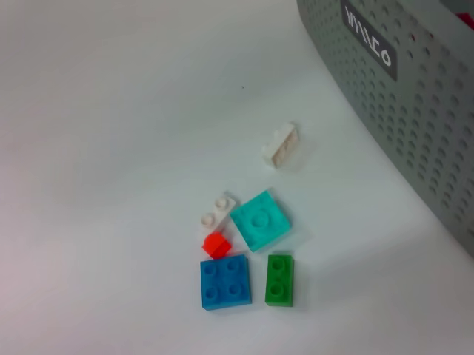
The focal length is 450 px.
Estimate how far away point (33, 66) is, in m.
0.47
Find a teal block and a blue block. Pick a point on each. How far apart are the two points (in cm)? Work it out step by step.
Teal block: at (260, 219), depth: about 30.8 cm
Blue block: at (224, 282), depth: about 29.3 cm
Difference across the image: about 4.7 cm
Depth difference = 30.8 - 29.3 = 1.5 cm
Straight-line distance = sqrt(difference across the image^2 + depth difference^2) = sqrt(4.7^2 + 1.5^2) = 4.9 cm
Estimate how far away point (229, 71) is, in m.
0.39
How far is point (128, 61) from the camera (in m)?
0.43
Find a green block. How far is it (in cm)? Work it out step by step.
Location: (278, 279)
Edge pixels: (278, 305), (280, 253)
Apparent span = sqrt((280 - 278)^2 + (305 - 253)^2) = 52 px
Physical span: about 3.3 cm
Depth = focal length * physical span / apparent span = 450 * 3.3 / 52 = 28.6 cm
